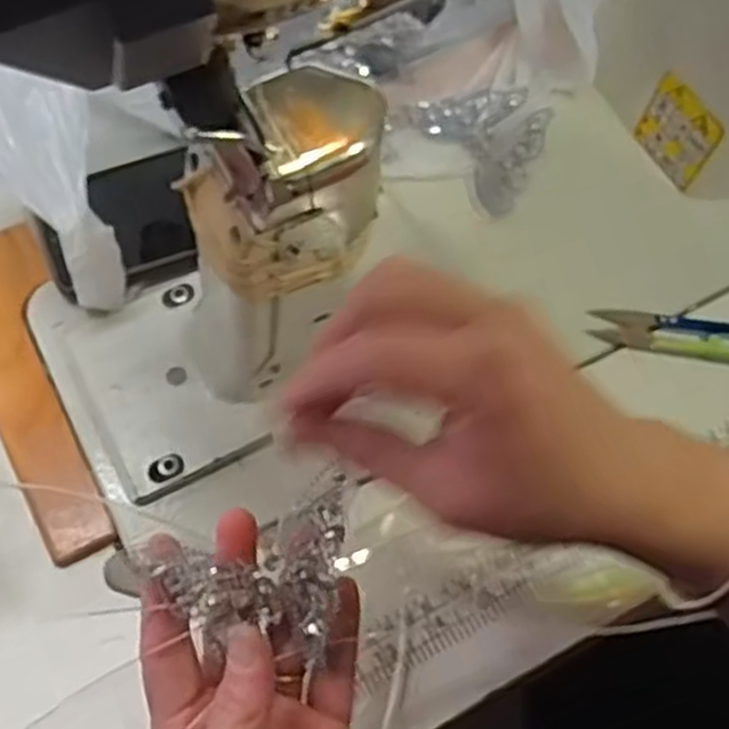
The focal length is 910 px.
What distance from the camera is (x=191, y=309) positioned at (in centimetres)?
47.6

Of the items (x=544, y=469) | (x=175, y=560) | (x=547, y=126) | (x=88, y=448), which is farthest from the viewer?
(x=547, y=126)

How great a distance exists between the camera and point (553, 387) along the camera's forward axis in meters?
0.282

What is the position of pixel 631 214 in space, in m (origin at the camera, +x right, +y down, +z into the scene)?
(0.165, -0.094, 0.567)

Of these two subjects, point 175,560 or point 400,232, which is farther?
point 400,232

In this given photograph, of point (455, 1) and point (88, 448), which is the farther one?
point (455, 1)

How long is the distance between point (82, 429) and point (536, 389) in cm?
26.9

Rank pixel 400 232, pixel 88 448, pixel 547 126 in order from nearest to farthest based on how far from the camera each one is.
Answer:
pixel 88 448, pixel 400 232, pixel 547 126

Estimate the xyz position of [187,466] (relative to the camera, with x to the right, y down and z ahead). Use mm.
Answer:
(-87, 50, 446)

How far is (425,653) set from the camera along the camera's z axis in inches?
16.41

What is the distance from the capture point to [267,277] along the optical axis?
0.361 m

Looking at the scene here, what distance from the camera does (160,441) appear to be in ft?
1.474

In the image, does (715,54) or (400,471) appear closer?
(400,471)

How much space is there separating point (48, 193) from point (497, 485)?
261 mm

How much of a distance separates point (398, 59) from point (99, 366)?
25.8 cm

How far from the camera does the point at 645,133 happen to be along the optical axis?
0.547m

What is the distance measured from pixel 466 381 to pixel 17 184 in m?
0.262

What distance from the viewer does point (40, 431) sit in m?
0.458

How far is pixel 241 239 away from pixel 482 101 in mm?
261

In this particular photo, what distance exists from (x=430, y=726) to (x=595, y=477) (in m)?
0.175

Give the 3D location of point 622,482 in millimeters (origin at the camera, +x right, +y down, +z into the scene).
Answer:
(79, 36, 287)

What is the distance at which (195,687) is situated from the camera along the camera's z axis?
1.100 feet

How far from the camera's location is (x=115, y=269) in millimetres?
450
